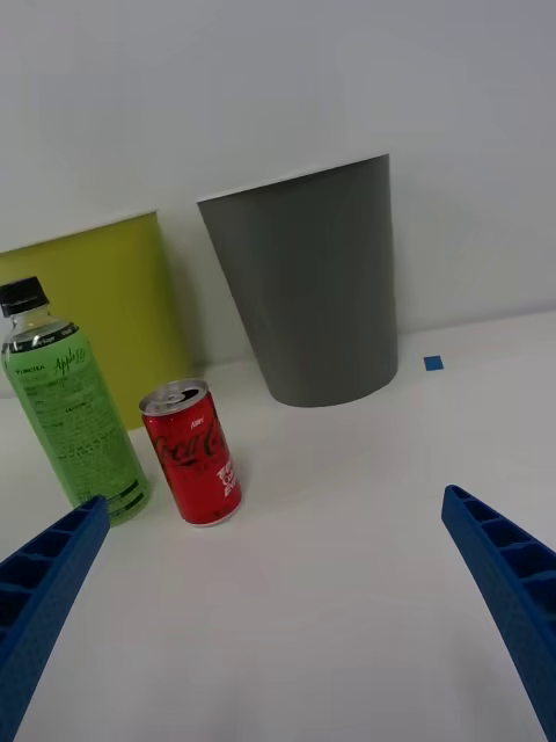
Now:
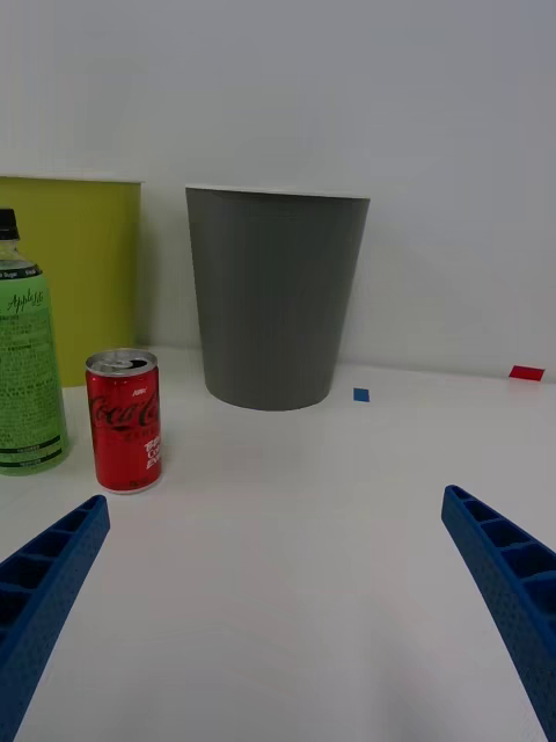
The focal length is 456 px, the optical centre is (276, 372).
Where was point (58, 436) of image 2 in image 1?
[136, 481]
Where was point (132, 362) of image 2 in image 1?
[184, 394]
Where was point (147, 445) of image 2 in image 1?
[220, 473]
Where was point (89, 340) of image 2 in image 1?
[147, 377]
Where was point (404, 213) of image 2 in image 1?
[432, 157]
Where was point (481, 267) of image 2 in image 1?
[534, 188]
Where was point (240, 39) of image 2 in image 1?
[213, 36]
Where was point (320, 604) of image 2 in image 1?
[438, 610]
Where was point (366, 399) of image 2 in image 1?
[439, 366]
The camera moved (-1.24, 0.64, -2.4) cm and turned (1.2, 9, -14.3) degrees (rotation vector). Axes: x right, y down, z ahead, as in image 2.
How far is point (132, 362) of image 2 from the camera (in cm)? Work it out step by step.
Same point in image 1: (184, 394)
Lens distortion: small
Without the rotation = (184, 394) rotated by (-1.2, -9, 14.3) degrees = (103, 371)
Disparity in x = 103 - 132 = -29 px
Pixels from centre = 103 - 276 = -173 px
Depth = (focal length * move right - pixels from centre * move ahead) / disparity = (456 * (-1.24) - (-173) * (-2.4)) / (-29) = (-565.44 - 415.2) / (-29) = -980.64 / (-29) = 33.8 cm
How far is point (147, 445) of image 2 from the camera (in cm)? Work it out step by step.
Same point in image 1: (220, 473)
Lens distortion: small
Without the rotation = (220, 473) rotated by (-1.2, -9, 14.3) degrees = (120, 460)
Disparity in x = 120 - 147 = -27 px
Pixels from centre = 120 - 276 = -156 px
Depth = (focal length * move right - pixels from centre * move ahead) / disparity = (456 * (-1.24) - (-156) * (-2.4)) / (-27) = (-565.44 - 374.4) / (-27) = -939.84 / (-27) = 34.8 cm
